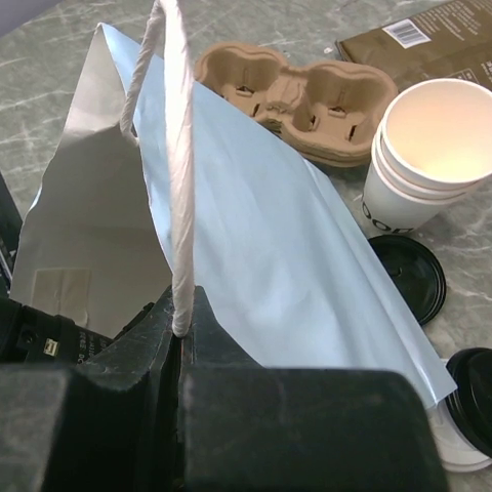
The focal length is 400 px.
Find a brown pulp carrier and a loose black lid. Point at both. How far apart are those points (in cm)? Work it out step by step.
Brown pulp carrier: at (296, 88), depth ≈ 41.3 cm
Loose black lid: at (408, 278), depth ≈ 38.5 cm
Gap across the image ≈ 21.7 cm
Depth gap = 41.3 − 38.5 = 2.8 cm
Total distance = √(gap across the image² + depth gap²) = √(21.7² + 2.8²) = 21.9 cm
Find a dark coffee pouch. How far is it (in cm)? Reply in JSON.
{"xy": [438, 36], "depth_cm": 44.5}
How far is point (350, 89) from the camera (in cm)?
42.1
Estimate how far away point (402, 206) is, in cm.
32.8
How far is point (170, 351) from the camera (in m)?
0.088
